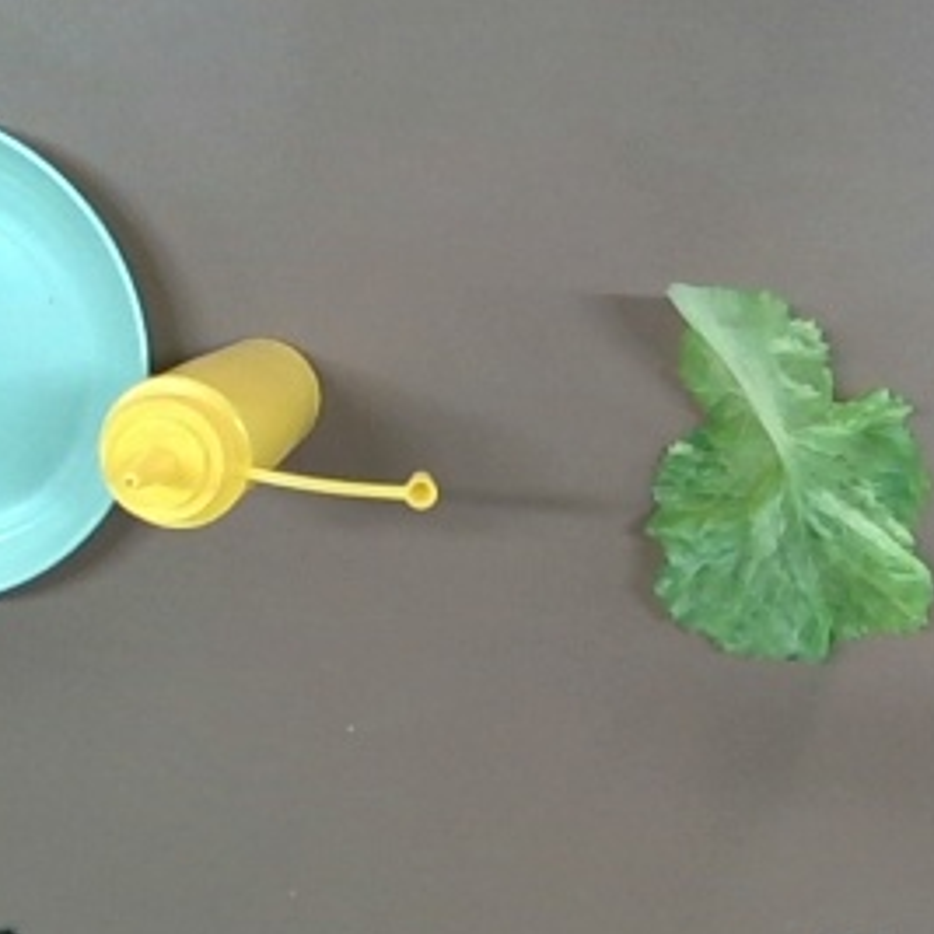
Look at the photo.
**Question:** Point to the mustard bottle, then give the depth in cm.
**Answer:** (x=208, y=439), 41.0 centimeters

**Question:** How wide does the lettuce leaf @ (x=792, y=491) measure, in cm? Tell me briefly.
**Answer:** Roughly 10.8 centimeters.

